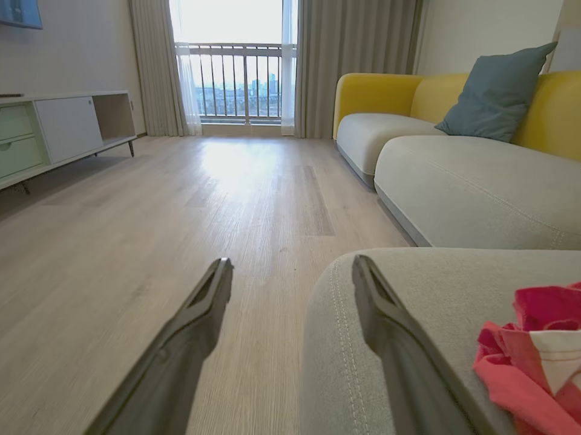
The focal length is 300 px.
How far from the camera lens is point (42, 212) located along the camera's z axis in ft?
4.63

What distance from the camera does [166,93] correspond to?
3.14 metres

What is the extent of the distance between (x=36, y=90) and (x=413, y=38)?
3.30 meters

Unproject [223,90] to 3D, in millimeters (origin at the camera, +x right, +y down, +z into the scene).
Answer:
(-760, -1429, 3382)

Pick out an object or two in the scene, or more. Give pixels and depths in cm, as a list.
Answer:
- seat (417, 302): 30.9 cm

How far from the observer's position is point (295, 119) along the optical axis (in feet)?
11.05

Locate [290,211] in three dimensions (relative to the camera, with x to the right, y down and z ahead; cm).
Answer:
(-0.1, -2.7, 144.6)

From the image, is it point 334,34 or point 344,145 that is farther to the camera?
point 334,34

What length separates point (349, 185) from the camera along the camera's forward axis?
1.83 meters

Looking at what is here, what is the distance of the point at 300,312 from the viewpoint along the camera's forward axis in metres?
0.82

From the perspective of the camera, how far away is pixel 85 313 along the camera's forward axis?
80.0 centimetres

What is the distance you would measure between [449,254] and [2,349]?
0.97 metres

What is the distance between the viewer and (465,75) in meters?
1.80

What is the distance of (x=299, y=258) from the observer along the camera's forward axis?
1069mm

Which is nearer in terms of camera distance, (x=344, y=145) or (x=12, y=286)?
(x=12, y=286)

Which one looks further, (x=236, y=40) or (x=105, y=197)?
(x=236, y=40)

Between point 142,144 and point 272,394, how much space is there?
9.494ft

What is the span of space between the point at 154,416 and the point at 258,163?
2286 mm
